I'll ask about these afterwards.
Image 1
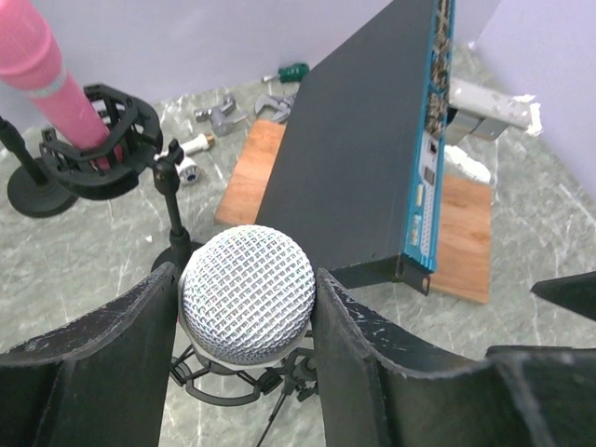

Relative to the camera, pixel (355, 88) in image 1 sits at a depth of 22.0 inches.
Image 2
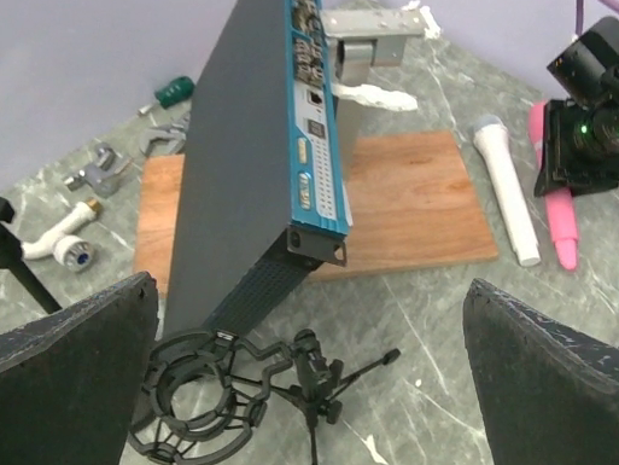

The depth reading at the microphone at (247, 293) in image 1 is 4.9 inches.
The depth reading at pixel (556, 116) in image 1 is 33.2 inches.
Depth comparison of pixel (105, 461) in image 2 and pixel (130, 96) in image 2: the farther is pixel (130, 96) in image 2.
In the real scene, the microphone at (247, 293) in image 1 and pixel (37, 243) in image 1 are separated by 22.7 inches, point to point.
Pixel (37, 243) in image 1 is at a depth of 22.2 inches.
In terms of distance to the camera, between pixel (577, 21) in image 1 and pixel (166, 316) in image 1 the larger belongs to pixel (577, 21) in image 1.
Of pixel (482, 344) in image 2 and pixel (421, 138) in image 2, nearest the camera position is pixel (482, 344) in image 2.
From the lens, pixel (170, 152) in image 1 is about 13.9 inches away.
